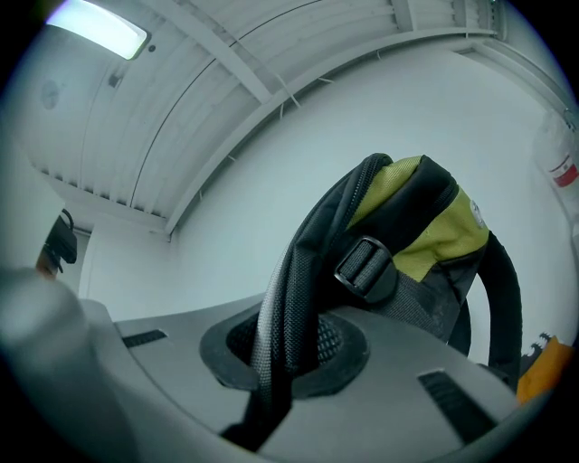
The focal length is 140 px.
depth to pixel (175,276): 1204 millimetres
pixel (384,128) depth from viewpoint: 592 millimetres
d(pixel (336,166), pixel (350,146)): 167 millimetres
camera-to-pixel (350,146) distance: 691 millimetres
